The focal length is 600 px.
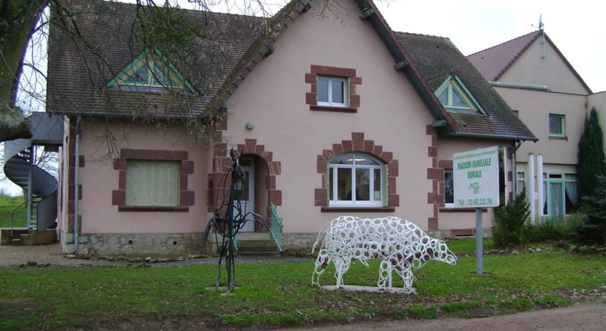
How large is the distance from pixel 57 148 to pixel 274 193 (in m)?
9.81

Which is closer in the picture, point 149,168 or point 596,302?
point 596,302

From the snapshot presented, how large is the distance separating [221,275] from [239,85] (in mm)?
6943

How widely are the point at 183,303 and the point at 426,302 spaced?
3.69 metres

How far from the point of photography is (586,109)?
28094mm

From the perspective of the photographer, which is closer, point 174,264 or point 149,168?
point 174,264

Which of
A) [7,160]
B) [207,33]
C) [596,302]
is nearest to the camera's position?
[596,302]

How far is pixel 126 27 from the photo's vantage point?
61.6ft

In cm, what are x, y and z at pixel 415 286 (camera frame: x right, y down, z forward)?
(193, 208, 1038)

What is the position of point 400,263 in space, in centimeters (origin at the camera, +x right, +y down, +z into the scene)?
(159, 160, 984)

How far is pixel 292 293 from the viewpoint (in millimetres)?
9602

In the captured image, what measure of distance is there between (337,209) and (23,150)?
1202cm

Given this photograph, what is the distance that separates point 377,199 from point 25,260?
10.1 metres

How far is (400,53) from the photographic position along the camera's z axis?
59.9ft

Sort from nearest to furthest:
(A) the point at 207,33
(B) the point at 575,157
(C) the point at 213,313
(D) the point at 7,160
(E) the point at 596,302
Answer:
(C) the point at 213,313 → (E) the point at 596,302 → (A) the point at 207,33 → (D) the point at 7,160 → (B) the point at 575,157

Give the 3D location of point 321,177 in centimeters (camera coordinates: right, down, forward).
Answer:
(54, 35, 1773)

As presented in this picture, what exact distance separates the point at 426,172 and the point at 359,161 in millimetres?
2210

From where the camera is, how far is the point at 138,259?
1558cm

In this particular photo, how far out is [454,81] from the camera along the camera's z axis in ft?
69.9

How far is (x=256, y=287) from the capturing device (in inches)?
395

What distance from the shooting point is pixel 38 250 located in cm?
1920

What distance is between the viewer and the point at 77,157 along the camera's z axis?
1656cm

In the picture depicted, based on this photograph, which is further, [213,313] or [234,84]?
[234,84]
